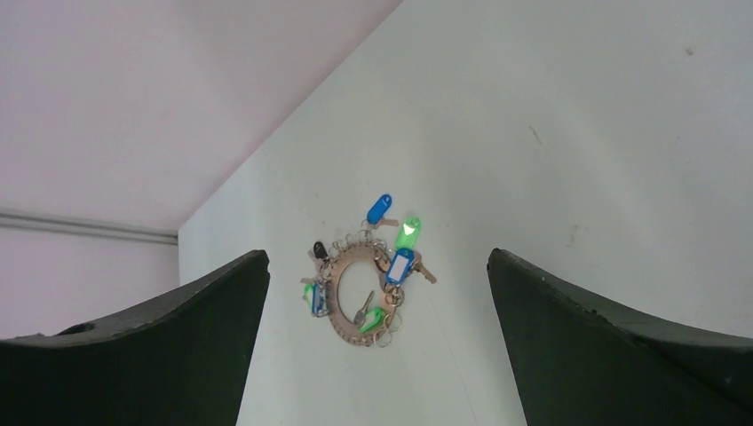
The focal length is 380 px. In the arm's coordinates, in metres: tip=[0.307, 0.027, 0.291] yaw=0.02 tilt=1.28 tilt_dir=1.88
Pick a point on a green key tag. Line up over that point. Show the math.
Green key tag: at (411, 226)
Going straight down, the gripper lands at: (584, 295)
Offset right in the image ≈ -0.186 m
Offset up in the image ≈ 0.093 m
Image right, in the arm's axes = (cos(yaw), sin(yaw)) = (cos(0.02), sin(0.02)) = (1.000, 0.020)
Image up, in the arm's axes = (-sin(yaw), cos(yaw)) = (-0.020, 1.000)
Move = offset right * image right + offset up * image up = -0.186 * (1.000, 0.020) + 0.093 * (-0.020, 1.000) = (-0.188, 0.089) m
New position = tip + move = (0.307, 0.027) + (-0.188, 0.089) = (0.119, 0.116) m
Length of the move = sqrt((-0.188)^2 + 0.089^2) = 0.208 m
Lined up before the move (within 0.02 m)? 0.208 >= 0.02, so no
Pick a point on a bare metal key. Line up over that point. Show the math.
Bare metal key: at (359, 319)
Going straight down, the gripper lands at: (584, 295)
Offset right in the image ≈ -0.284 m
Offset up in the image ≈ -0.018 m
Image right, in the arm's axes = (cos(yaw), sin(yaw)) = (cos(0.02), sin(0.02)) = (1.000, 0.020)
Image up, in the arm's axes = (-sin(yaw), cos(yaw)) = (-0.020, 1.000)
Move = offset right * image right + offset up * image up = -0.284 * (1.000, 0.020) + (-0.018) * (-0.020, 1.000) = (-0.284, -0.024) m
New position = tip + move = (0.307, 0.027) + (-0.284, -0.024) = (0.023, 0.003) m
Length of the move = sqrt((-0.284)^2 + (-0.024)^2) = 0.285 m
Lined up before the move (within 0.02 m)? 0.285 >= 0.02, so no
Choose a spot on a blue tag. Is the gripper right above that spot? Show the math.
Blue tag: at (403, 257)
Going straight down, the gripper lands at: (584, 295)
Offset right in the image ≈ -0.195 m
Offset up in the image ≈ 0.054 m
Image right, in the arm's axes = (cos(yaw), sin(yaw)) = (cos(0.02), sin(0.02)) = (1.000, 0.020)
Image up, in the arm's axes = (-sin(yaw), cos(yaw)) = (-0.020, 1.000)
Move = offset right * image right + offset up * image up = -0.195 * (1.000, 0.020) + 0.054 * (-0.020, 1.000) = (-0.196, 0.050) m
New position = tip + move = (0.307, 0.027) + (-0.196, 0.050) = (0.111, 0.077) m
Length of the move = sqrt((-0.196)^2 + 0.050^2) = 0.202 m
Lined up (within 0.02 m)? 0.202 >= 0.02, so no
